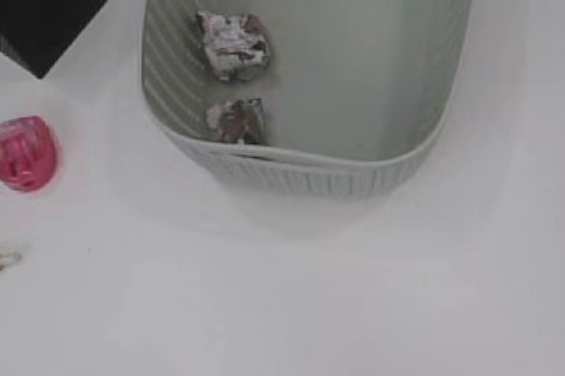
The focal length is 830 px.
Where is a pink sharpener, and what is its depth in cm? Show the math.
Position in the image: (17, 147)
Endpoints: (10, 120), (33, 191)
Size in the image = sqrt((33 - 10)^2 + (191 - 120)^2) = 75 px
Physical size ≈ 4.2 cm
Distance = focal length * physical size / size in the image = 830 * 4.2 / 75 = 46.5 cm
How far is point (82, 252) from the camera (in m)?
0.48
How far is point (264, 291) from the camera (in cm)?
46.4
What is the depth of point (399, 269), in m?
0.46
